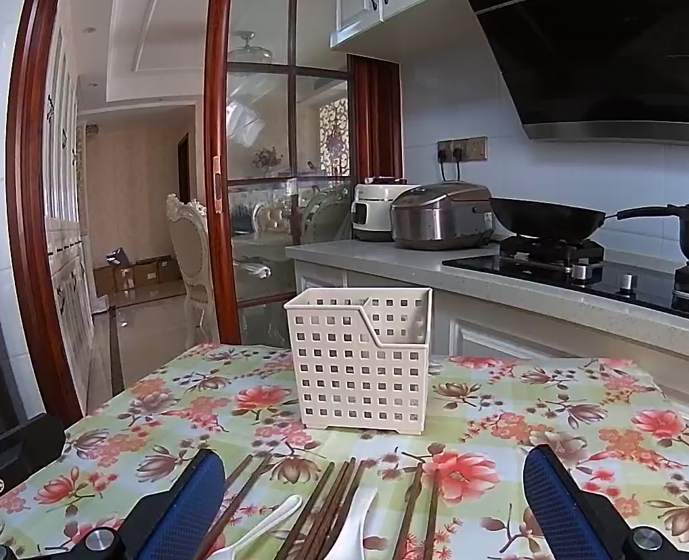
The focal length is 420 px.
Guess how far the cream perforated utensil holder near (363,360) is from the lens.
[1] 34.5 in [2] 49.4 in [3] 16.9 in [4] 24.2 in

[3]

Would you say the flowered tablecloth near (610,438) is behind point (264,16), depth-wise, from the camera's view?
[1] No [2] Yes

[1]

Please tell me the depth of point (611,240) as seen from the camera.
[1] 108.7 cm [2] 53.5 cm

[1]

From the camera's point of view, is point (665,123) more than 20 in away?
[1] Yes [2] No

[1]

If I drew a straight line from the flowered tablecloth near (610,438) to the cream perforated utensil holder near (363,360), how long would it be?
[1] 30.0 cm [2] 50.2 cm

[1]

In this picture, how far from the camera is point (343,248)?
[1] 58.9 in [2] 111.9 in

[1]

